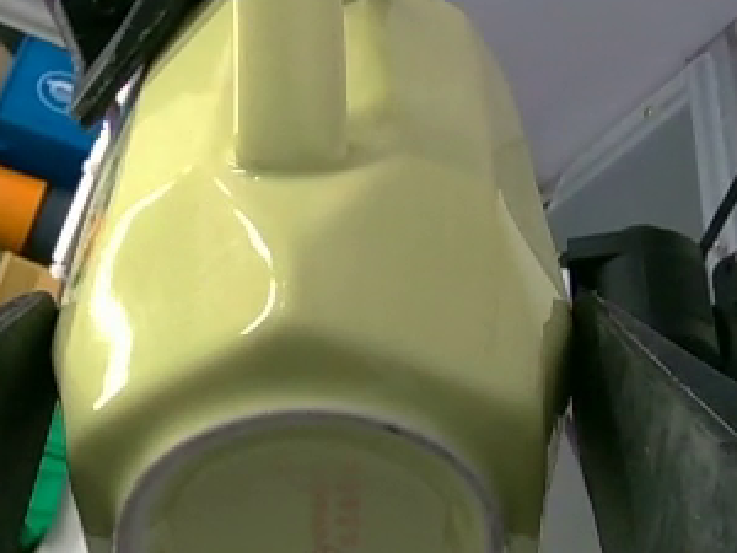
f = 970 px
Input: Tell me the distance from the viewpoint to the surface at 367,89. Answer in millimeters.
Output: 127 millimeters.
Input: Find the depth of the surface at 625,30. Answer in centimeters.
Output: 72.6 centimeters.
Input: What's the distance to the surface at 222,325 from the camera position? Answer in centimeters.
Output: 10.3 centimeters.
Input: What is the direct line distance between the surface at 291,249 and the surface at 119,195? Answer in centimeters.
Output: 3.4 centimeters.
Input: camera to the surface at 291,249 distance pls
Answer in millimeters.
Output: 107 millimeters.
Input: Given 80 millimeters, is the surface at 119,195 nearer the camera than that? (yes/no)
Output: No.
